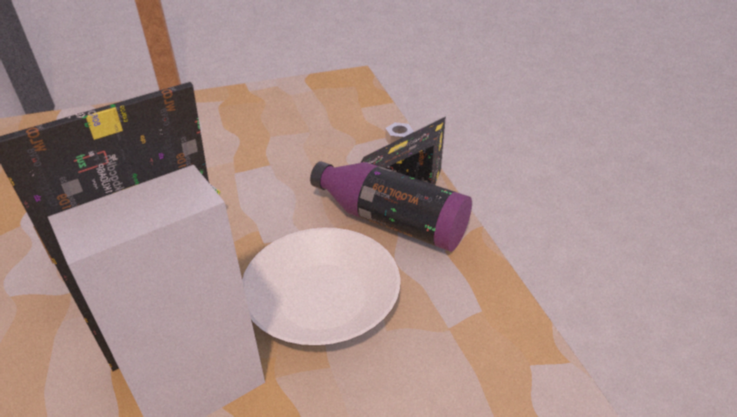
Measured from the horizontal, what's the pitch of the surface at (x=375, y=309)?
38 deg
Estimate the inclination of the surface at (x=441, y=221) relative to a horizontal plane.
55 deg
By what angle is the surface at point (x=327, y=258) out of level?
29 deg
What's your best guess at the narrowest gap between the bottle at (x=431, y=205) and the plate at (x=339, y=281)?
1.1 in
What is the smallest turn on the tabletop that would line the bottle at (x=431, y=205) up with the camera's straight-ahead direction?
59 deg
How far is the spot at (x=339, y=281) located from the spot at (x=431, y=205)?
4.5 in
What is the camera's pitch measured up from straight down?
51 deg
